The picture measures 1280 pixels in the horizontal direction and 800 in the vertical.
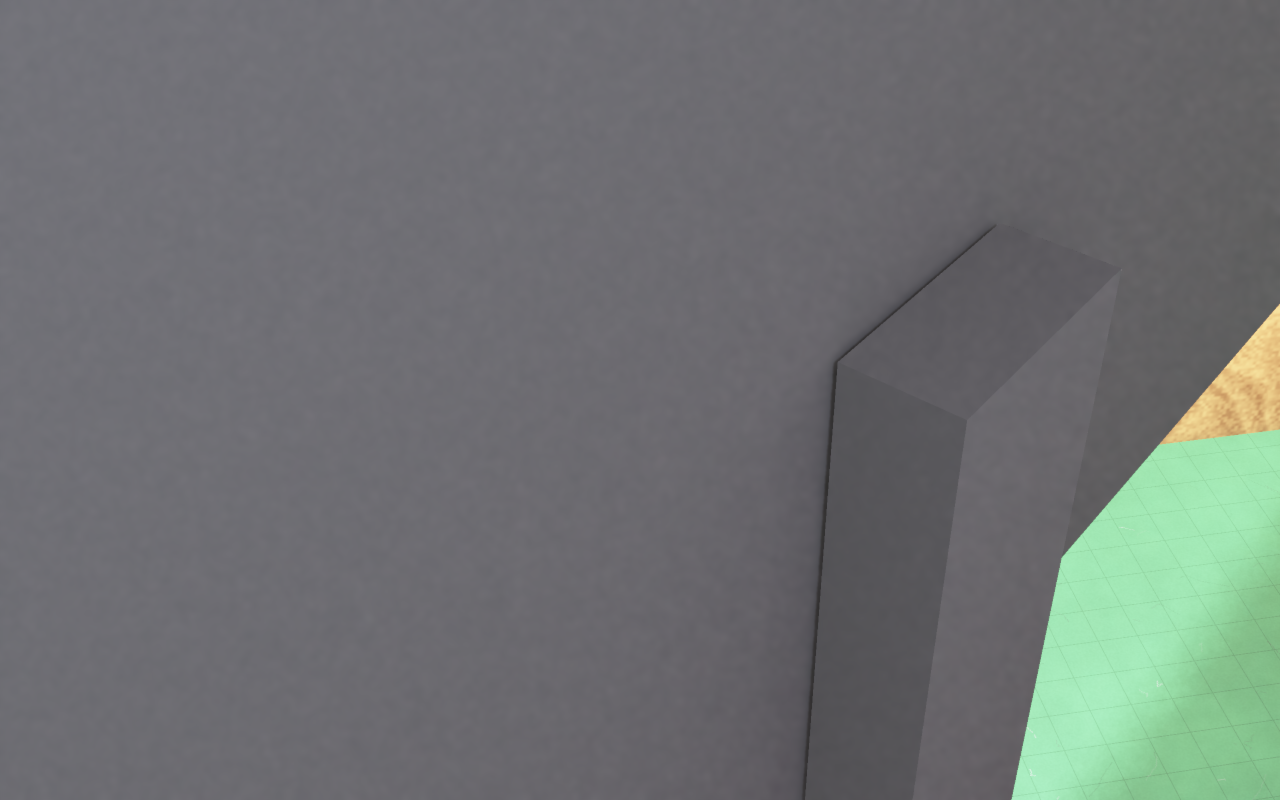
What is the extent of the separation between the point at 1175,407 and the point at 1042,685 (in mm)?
145

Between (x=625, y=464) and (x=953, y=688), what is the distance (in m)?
0.113

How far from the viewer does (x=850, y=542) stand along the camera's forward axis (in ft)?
0.950

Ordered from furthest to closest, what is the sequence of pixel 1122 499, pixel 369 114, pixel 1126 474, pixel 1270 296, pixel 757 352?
pixel 1122 499
pixel 1270 296
pixel 1126 474
pixel 757 352
pixel 369 114

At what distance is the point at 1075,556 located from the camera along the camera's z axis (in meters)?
0.625

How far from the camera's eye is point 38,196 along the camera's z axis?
0.437ft

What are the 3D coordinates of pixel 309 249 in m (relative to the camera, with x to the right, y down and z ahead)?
(-0.034, -0.015, 0.161)

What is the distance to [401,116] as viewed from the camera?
0.538ft

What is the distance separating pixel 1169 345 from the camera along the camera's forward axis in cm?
43.8

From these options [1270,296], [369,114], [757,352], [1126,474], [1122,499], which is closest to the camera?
[369,114]

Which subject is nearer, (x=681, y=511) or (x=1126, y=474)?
(x=681, y=511)

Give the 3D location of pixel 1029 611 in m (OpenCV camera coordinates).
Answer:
(0.081, 0.044, 0.331)

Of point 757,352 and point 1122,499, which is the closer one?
point 757,352

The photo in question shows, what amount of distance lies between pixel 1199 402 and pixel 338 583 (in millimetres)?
726

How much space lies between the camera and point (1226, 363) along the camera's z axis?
0.501 meters

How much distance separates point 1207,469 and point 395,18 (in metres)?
0.574

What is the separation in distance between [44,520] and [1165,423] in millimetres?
385

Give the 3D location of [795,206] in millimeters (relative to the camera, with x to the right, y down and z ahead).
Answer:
(23, -29, 238)

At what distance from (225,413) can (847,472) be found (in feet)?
0.472

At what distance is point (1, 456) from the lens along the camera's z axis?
0.462 ft

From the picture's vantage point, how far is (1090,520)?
445mm

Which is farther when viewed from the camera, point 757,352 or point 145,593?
point 757,352

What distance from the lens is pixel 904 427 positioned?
265mm
